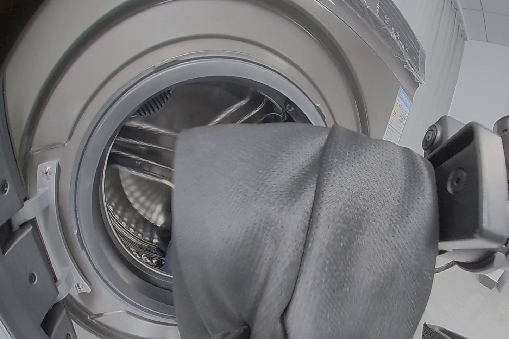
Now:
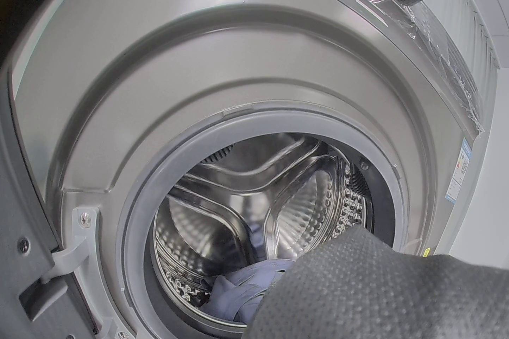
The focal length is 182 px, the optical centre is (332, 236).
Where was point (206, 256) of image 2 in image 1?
[160, 225]
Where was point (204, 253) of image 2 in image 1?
[158, 223]
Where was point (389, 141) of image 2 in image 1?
[313, 84]
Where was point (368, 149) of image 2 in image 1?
[289, 91]
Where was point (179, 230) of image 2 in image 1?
[132, 202]
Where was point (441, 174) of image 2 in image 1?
[374, 119]
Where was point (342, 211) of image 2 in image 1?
hidden
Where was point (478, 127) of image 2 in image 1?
[417, 78]
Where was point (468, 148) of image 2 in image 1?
[407, 99]
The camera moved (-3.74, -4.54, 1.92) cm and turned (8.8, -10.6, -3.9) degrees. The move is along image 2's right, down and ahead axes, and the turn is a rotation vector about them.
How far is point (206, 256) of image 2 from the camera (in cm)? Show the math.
Same point in image 1: (160, 225)
Lens distortion: too large to triangulate
Estimated depth ≈ 40.6 cm
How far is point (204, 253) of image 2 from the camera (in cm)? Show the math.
Same point in image 1: (158, 223)
Lens distortion: too large to triangulate
Estimated depth ≈ 40.1 cm
